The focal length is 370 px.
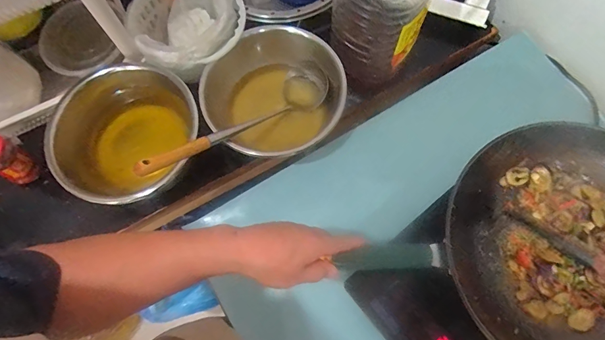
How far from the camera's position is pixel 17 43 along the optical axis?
713 millimetres

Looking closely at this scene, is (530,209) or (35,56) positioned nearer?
(530,209)

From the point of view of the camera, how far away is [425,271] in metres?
0.562

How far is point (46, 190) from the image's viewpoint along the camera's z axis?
0.745 m

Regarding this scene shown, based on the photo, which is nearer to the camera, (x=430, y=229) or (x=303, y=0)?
(x=430, y=229)

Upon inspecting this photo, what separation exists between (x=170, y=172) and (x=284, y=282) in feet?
0.978

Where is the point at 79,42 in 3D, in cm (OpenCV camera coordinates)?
(-44.1, -25.2, 73.8)

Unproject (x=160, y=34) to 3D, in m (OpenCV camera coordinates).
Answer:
(-0.302, -0.288, 0.794)

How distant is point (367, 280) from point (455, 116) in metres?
0.382

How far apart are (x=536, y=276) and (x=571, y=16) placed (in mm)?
578

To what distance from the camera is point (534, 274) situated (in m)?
0.555

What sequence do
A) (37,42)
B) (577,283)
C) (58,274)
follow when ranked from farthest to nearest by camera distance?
(37,42) → (577,283) → (58,274)

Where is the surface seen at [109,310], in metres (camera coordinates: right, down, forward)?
(-0.192, 0.140, 0.372)

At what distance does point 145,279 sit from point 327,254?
0.199 metres

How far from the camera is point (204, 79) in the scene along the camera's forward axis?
683 millimetres

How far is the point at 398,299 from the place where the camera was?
56.1cm

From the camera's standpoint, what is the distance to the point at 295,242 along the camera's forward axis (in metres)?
0.411

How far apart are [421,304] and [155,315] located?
0.661 meters

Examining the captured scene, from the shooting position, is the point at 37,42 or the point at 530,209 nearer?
the point at 530,209

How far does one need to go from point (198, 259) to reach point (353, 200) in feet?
1.200

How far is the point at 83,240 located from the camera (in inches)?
15.32

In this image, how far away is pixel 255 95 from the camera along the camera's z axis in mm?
763

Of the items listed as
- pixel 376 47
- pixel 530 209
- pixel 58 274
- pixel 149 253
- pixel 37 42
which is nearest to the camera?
pixel 58 274
